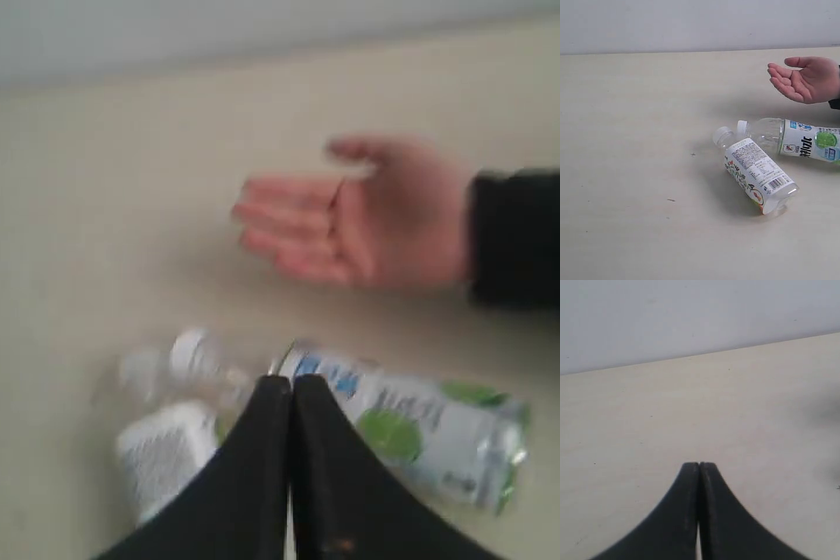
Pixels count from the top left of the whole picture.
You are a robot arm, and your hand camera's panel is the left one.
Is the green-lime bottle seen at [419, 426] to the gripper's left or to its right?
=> It's right for the green-lime bottle seen at [419, 426].
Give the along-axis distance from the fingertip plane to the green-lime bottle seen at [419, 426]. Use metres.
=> About 0.17 metres along the axis.
